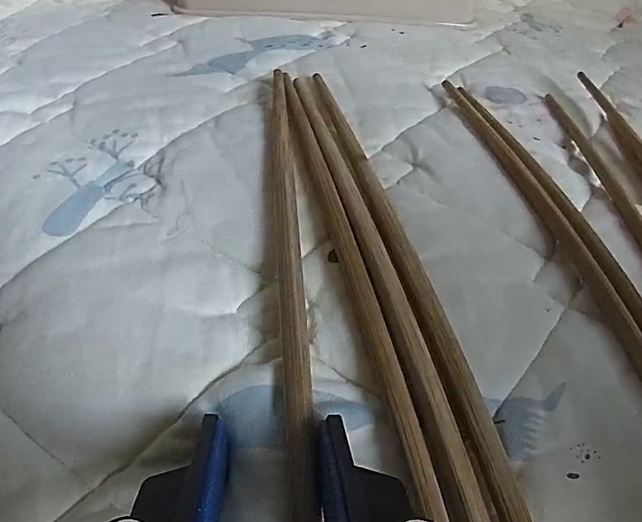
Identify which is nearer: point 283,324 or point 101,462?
point 101,462

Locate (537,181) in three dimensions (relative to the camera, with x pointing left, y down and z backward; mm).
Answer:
(-84, -32, -193)

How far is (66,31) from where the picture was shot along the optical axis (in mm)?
278

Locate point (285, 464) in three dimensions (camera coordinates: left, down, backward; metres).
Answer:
(0.008, 0.048, -0.120)

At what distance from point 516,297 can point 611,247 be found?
2.20 inches

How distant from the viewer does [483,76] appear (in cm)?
26.1

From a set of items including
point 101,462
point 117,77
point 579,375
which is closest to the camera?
point 101,462

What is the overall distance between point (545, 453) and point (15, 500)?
13.6 centimetres

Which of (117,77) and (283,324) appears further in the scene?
(117,77)

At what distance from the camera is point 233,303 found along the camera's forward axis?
15.0 cm

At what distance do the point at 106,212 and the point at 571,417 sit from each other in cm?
16.2

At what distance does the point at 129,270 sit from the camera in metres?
0.16

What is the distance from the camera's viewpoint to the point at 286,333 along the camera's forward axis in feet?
0.47

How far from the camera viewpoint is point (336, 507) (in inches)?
3.46

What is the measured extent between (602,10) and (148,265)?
0.42 metres

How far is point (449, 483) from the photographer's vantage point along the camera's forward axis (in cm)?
11.5

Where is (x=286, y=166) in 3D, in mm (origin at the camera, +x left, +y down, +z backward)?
(12, -34, -189)

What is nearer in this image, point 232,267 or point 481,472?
point 481,472

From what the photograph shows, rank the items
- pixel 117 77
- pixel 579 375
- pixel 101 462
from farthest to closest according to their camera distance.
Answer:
1. pixel 117 77
2. pixel 579 375
3. pixel 101 462

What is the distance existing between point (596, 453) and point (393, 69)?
7.91 inches

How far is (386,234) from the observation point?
16.9 centimetres

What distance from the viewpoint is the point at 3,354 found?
13.1 cm

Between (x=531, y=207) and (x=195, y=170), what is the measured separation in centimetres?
12.7
